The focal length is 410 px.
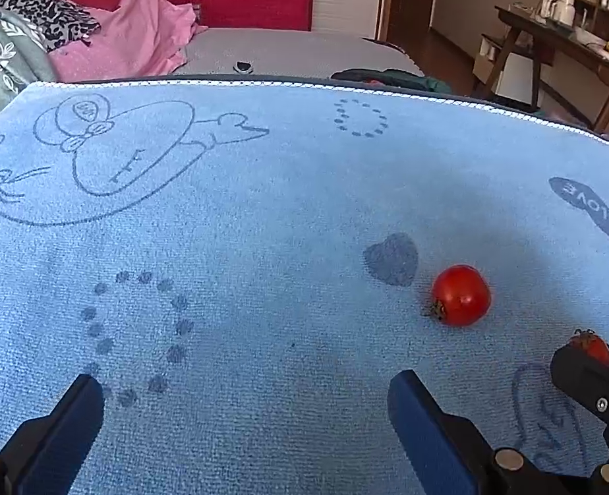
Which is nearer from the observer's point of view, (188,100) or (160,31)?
(188,100)

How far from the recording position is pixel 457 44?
3.878 m

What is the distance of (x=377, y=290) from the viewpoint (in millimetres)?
191

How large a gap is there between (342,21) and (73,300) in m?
3.297

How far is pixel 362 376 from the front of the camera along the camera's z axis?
15.8cm

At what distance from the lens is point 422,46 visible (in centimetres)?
378.8

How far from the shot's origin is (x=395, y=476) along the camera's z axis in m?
0.130

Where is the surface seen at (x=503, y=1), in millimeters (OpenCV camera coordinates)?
(1815, -2122, 2751)

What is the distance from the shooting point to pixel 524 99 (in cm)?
246.9

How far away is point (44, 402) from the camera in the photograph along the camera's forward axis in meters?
0.126

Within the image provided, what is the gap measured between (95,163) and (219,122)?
0.098 m

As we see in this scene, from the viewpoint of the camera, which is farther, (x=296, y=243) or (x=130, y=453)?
(x=296, y=243)

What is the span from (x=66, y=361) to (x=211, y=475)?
0.251ft

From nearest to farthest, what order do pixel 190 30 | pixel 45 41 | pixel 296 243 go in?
pixel 296 243 < pixel 45 41 < pixel 190 30

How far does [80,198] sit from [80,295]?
0.237 feet

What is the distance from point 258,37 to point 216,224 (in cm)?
190.7

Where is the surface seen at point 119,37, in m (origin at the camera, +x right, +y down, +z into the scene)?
(-0.555, -0.676, 1.059)

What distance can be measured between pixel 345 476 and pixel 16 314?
0.517 feet

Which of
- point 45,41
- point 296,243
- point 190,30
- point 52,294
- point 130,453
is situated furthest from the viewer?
point 190,30

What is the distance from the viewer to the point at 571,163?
33.9 centimetres

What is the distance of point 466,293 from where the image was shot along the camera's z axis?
17.3 centimetres

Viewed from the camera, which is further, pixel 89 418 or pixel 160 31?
pixel 160 31

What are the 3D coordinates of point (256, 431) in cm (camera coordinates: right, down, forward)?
(-1.6, 6.7, 13.6)
